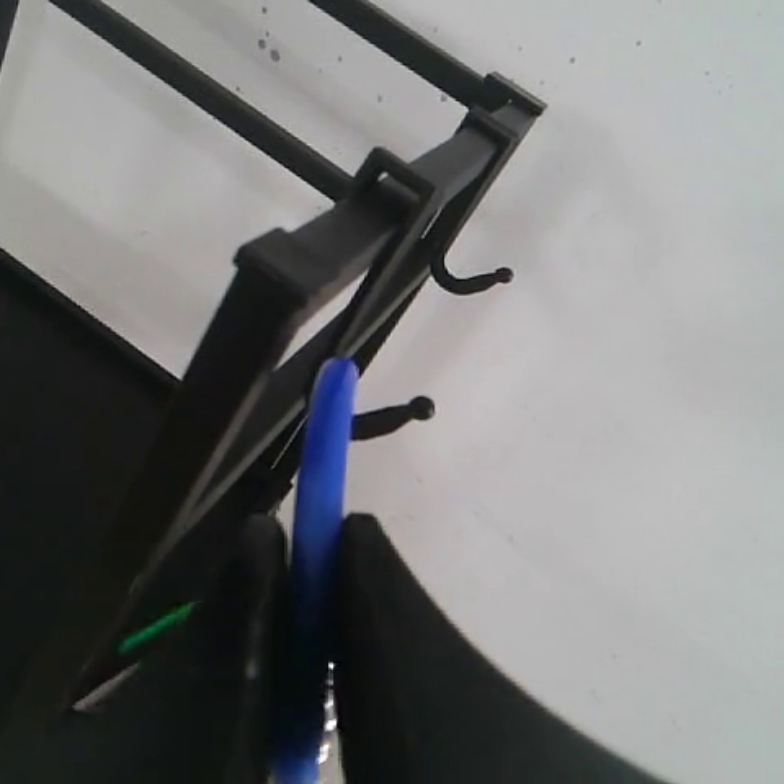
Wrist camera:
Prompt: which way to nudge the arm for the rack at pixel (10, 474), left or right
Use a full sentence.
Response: The rack at pixel (10, 474) lies to the gripper's left.

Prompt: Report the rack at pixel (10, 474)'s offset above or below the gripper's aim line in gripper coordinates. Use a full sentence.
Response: For the arm to point straight at the rack at pixel (10, 474), its up/down shift in the gripper frame is 3.5 in down.

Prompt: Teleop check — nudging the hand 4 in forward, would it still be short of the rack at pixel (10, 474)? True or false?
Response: true

